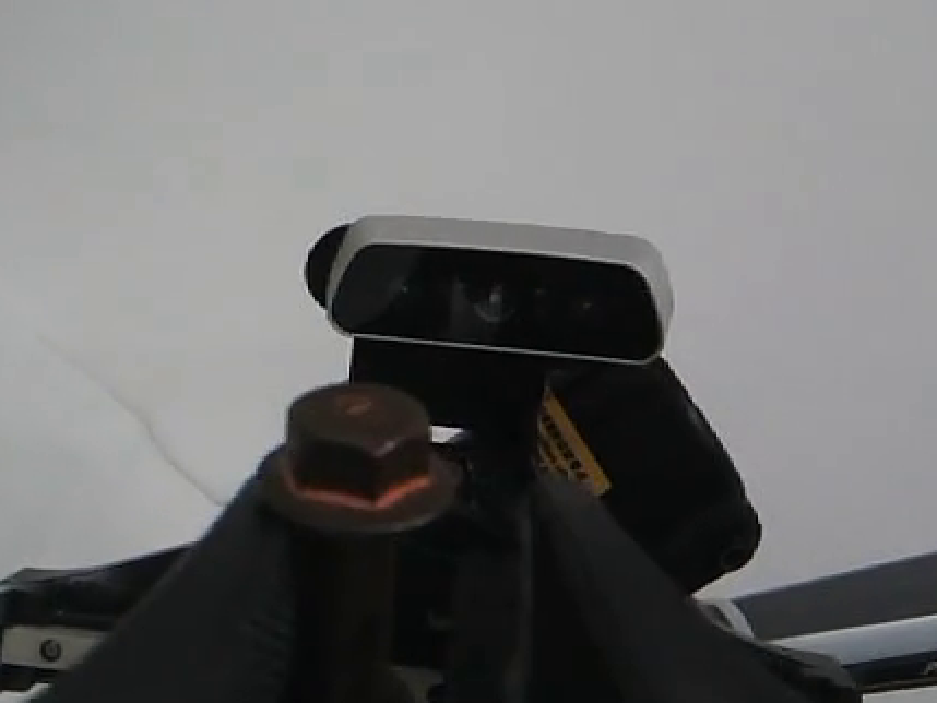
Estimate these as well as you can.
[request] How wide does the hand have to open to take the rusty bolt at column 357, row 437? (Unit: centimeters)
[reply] 1.3
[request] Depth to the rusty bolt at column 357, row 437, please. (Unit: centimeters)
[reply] 9.5
